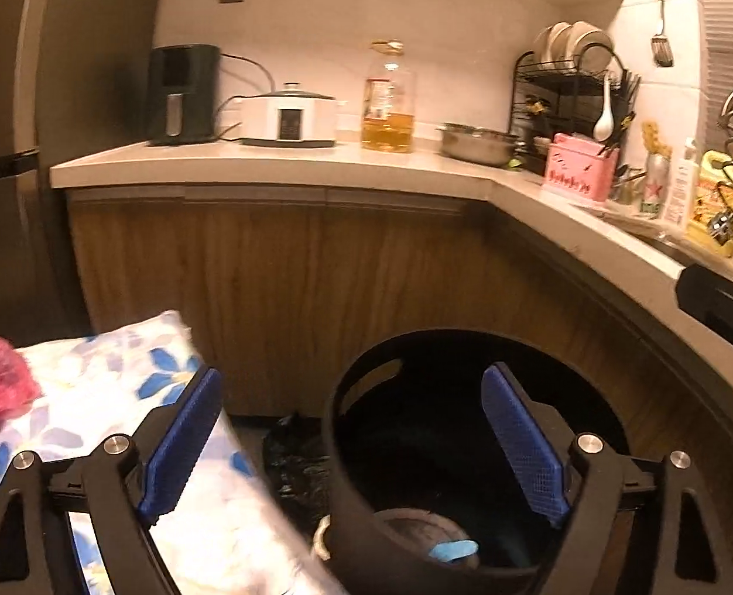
less depth (the spot at x=651, y=210 vs the spot at x=64, y=172) ... spot at x=64, y=172
the spot at x=415, y=436 distance from lens (mm) ... 370
Distance (the spot at x=355, y=248, the spot at x=415, y=436) (mm) ... 470
the spot at x=355, y=248 distance from lens (mm) ... 757
sensor-to-spot at x=554, y=81 distance (mm) ... 953
depth order the spot at x=430, y=170 vs the spot at x=168, y=416 - farther ... spot at x=430, y=170
the spot at x=168, y=416 to the spot at x=554, y=81 straight line (mm) ... 1354
